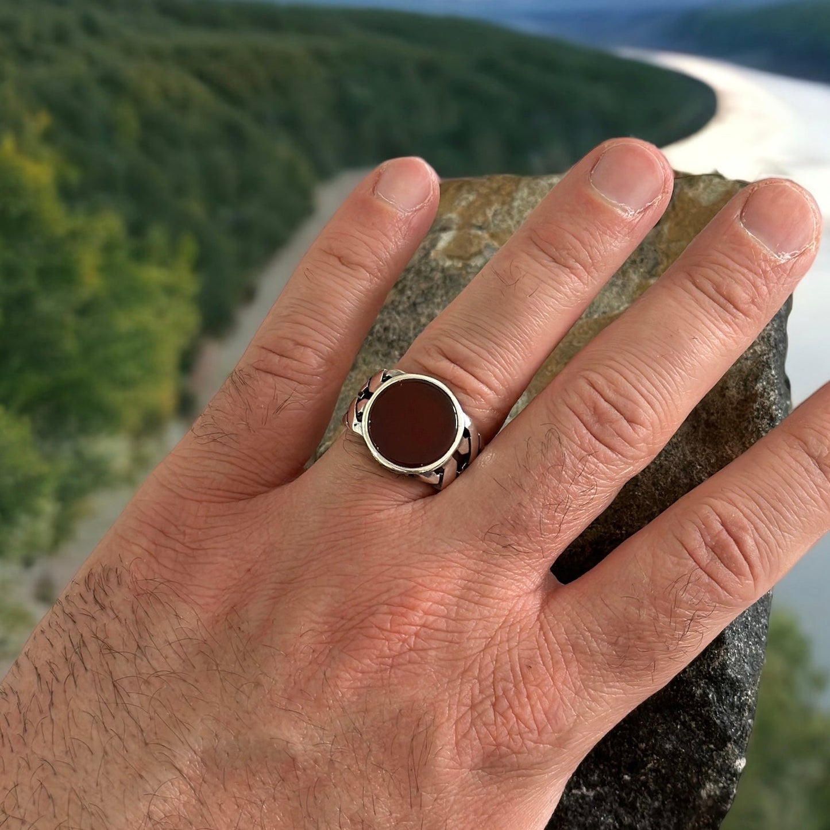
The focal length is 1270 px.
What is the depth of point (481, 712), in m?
0.23
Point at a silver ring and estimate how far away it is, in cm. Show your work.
Location: (414, 427)
Edge pixels: (359, 392), (471, 462)
Span in pixels = √((471 - 359)² + (462 - 392)²) = 132 px
Actual span ≈ 2.5 cm
Distance = focal length · actual span / span in pixels = 1270 · 2.5 / 132 = 24.1 cm
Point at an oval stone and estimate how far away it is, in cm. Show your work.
Location: (412, 423)
Edge pixels: (372, 402), (453, 443)
Span in pixels = √((453 - 372)² + (443 - 402)²) = 91 px
Actual span ≈ 1.7 cm
Distance = focal length · actual span / span in pixels = 1270 · 1.7 / 91 = 23.7 cm
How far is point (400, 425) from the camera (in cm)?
24.0
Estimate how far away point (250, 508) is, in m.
0.26
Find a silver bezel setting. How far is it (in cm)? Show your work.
Location: (437, 462)
Edge pixels: (357, 423), (469, 426)
Span in pixels = √((469 - 357)² + (426 - 423)²) = 112 px
Actual span ≈ 2.1 cm
Distance = focal length · actual span / span in pixels = 1270 · 2.1 / 112 = 23.8 cm
